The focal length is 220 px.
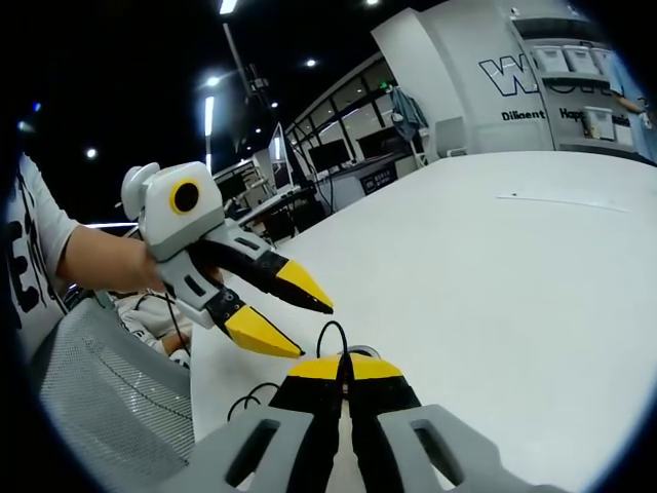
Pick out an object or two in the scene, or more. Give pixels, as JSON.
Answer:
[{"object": "thin black rubber ring", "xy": [331, 323]}]

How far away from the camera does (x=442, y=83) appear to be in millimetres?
1607

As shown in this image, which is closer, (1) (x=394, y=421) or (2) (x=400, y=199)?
(1) (x=394, y=421)

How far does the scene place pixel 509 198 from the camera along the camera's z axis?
0.986 ft

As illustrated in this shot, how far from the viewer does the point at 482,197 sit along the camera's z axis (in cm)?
35.1

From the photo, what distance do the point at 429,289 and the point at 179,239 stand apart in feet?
0.778

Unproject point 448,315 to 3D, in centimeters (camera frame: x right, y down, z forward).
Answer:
(9.6, 5.6, 16.8)

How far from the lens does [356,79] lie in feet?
9.706

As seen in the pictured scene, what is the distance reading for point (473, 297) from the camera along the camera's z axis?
0.171 meters

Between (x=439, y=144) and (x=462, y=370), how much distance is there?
7.912 feet

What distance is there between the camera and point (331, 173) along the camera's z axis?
2668mm

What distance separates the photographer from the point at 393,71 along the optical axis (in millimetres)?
1920

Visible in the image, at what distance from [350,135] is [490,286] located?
4297mm

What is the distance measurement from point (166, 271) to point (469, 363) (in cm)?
23.6

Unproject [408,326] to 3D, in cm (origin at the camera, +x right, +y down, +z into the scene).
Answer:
(6.2, 6.6, 17.9)

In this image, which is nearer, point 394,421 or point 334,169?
point 394,421

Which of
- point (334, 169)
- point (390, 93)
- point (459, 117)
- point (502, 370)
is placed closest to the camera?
point (502, 370)

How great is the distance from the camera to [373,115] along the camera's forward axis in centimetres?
321.0
